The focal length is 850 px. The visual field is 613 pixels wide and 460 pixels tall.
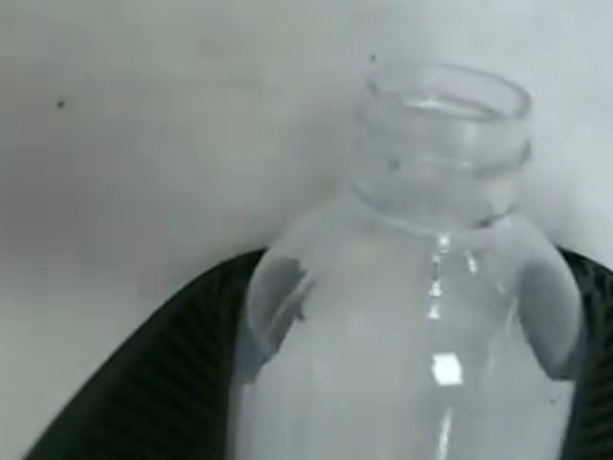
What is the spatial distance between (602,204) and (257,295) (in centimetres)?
5.7

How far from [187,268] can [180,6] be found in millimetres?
44

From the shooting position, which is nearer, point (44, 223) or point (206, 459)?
point (206, 459)

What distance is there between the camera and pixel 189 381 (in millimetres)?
110

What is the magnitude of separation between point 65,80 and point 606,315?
0.088 metres

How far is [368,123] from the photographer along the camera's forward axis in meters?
0.129

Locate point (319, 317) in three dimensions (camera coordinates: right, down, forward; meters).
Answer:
(0.002, 0.013, 0.130)

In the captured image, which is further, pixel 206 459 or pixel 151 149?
pixel 151 149

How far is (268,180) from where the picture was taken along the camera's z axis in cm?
14.0

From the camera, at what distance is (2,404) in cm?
16.4

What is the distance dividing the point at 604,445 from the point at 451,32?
64mm

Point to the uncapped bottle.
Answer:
[436,140]

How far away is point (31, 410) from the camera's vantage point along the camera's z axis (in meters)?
0.163

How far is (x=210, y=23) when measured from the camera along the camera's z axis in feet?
0.427

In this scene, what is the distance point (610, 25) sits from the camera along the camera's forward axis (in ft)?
0.403

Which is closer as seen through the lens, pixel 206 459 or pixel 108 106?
pixel 206 459

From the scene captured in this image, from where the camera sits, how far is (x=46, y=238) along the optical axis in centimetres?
14.9

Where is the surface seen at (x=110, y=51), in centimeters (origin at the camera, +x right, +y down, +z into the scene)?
(-3.0, -2.7, 13.4)
